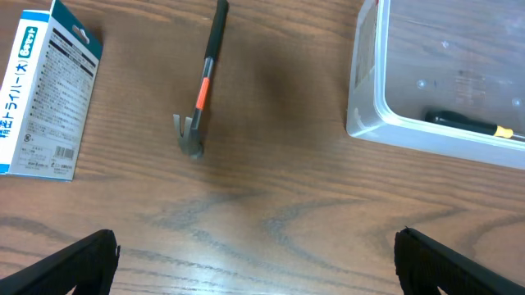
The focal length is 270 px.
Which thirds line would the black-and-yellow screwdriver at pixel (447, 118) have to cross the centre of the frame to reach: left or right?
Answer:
Left.
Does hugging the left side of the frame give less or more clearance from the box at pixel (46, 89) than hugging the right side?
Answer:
Less.
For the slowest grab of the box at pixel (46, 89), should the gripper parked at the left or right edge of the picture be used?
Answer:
Right.
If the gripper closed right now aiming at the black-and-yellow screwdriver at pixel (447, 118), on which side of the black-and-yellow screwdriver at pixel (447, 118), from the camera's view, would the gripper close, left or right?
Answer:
Left.
